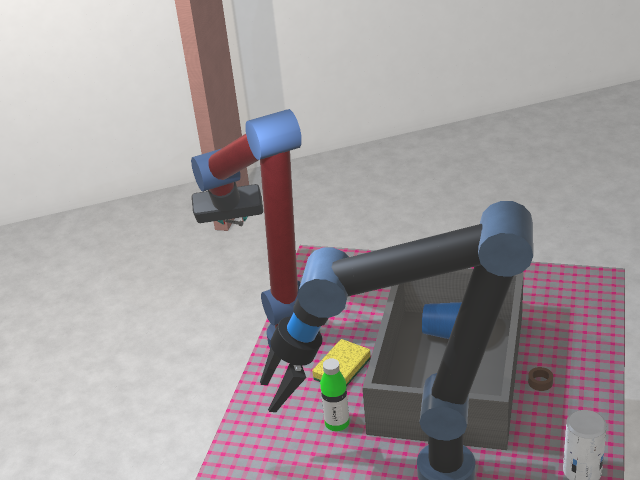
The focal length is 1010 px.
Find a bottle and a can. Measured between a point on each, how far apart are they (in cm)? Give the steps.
Bottle: at (334, 396), depth ≈ 185.6 cm
Can: at (584, 445), depth ≈ 169.3 cm
Gap in the image plane ≈ 42.0 cm
Depth gap = 185.6 - 169.3 = 16.3 cm
Distance = √(gap in the image plane² + depth gap²) = √(42.0² + 16.3²) = 45.1 cm
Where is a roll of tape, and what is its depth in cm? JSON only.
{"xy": [543, 374], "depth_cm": 197.4}
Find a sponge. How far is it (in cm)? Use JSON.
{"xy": [347, 358], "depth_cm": 203.4}
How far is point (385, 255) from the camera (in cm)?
154.7
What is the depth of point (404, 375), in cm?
201.2
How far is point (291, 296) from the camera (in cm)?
202.9
